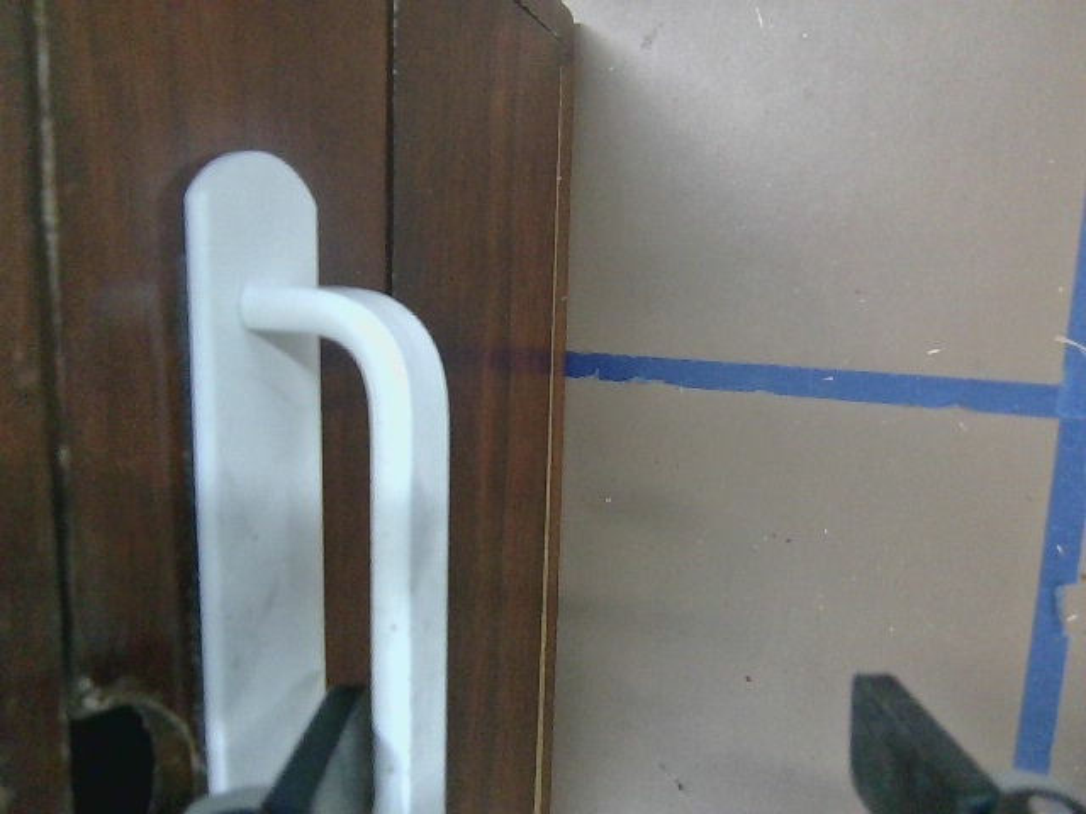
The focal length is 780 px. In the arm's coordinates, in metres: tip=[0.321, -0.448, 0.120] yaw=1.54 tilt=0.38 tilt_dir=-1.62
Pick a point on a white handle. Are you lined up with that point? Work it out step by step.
White handle: at (250, 212)
Where the gripper would land: (713, 544)
Offset right in the picture ≈ -0.046 m
Offset up in the picture ≈ 0.094 m
Picture right, in the arm's axes = (cos(yaw), sin(yaw)) = (cos(1.54), sin(1.54)) = (0.031, 1.000)
Picture up, in the arm's axes = (-sin(yaw), cos(yaw)) = (-1.000, 0.031)
Move = offset right × picture right + offset up × picture up = -0.046 × (0.031, 1.000) + 0.094 × (-1.000, 0.031) = (-0.095, -0.043) m
Target = tip + move = (0.321, -0.448) + (-0.095, -0.043) = (0.226, -0.491) m
Length of the move = √((-0.095)² + (-0.043)²) = 0.104 m
Lined up (within 0.02 m)? 0.104 ≥ 0.02, so no
